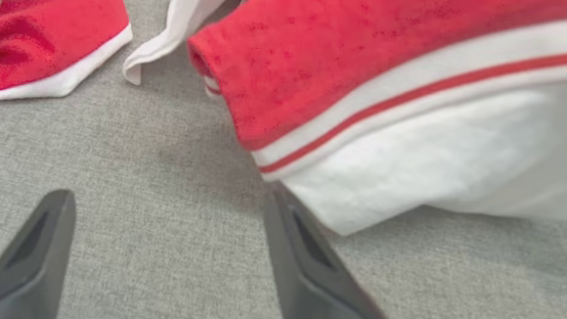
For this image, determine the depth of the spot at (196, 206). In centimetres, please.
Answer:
18.3
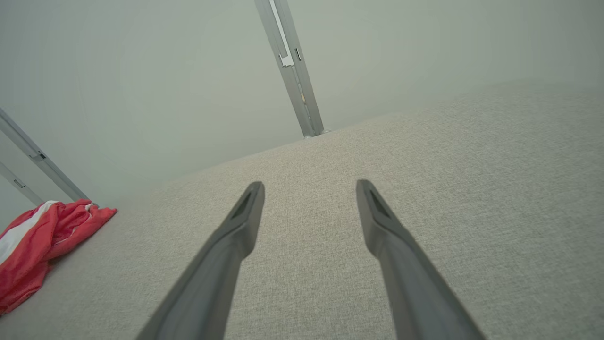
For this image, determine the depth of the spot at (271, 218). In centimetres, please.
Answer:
29.4
